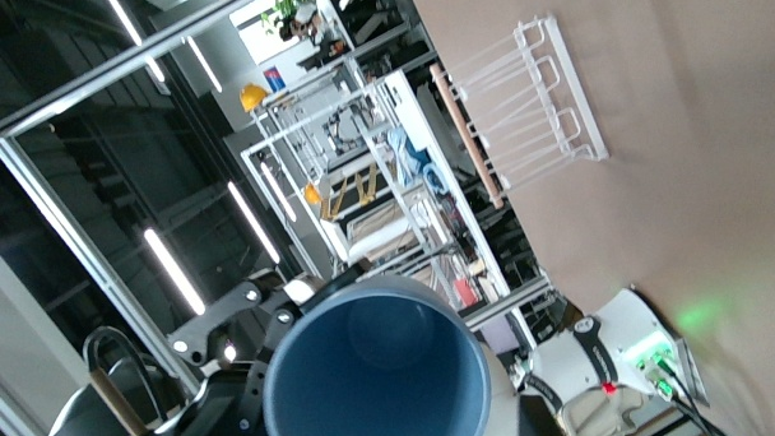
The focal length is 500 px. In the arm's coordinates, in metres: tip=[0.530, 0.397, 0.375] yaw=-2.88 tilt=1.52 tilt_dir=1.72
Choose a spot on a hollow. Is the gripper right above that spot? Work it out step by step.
Hollow: at (377, 411)
Going straight down, the gripper lands at: (378, 405)
Error right in the picture ≈ 0.015 m
Error up in the picture ≈ -0.042 m
Picture right, in the arm's axes = (cos(yaw), sin(yaw)) = (cos(-2.88), sin(-2.88)) = (-0.966, -0.259)
Picture up, in the arm's axes = (-sin(yaw), cos(yaw)) = (0.259, -0.966)
Move = error right × picture right + error up × picture up = 0.015 × (-0.966, -0.259) + (-0.042) × (0.259, -0.966) = (-0.025, 0.037) m
New position = tip + move = (0.530, 0.397) + (-0.025, 0.037) = (0.505, 0.434) m
Length of the move = √((-0.025)² + 0.037²) = 0.045 m
Lined up (within 0.02 m)? 0.045 ≥ 0.02, so no
